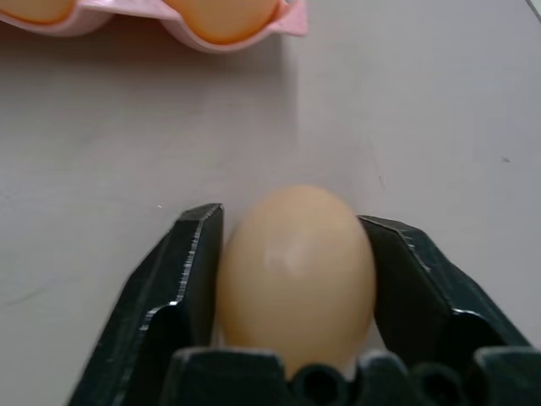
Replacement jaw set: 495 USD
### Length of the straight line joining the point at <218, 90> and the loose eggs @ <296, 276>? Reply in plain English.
Estimated: 0.07 metres.

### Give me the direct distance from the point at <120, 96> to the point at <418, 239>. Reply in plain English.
About 0.10 metres apart.

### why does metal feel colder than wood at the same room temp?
Metal conducts heat away from your skin faster than wood does.

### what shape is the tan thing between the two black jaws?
It's a smooth oval, like an egg.

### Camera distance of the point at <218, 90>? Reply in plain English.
It's about 0.12 metres away.

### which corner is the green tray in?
Top left, but it's pink, not green.

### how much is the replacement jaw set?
495 USD

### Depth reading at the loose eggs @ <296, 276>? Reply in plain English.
Estimated at 0.07 metres.

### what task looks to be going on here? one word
Grasping

